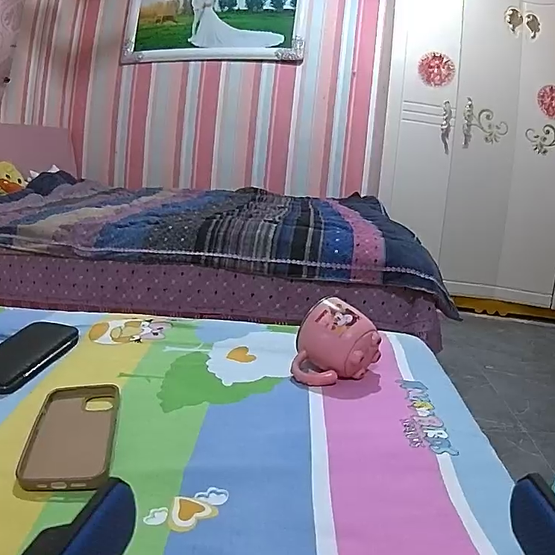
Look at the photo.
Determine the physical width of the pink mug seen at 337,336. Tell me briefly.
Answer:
Approximately 3.3in.
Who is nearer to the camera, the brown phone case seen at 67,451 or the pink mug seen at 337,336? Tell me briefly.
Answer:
Should be the brown phone case.
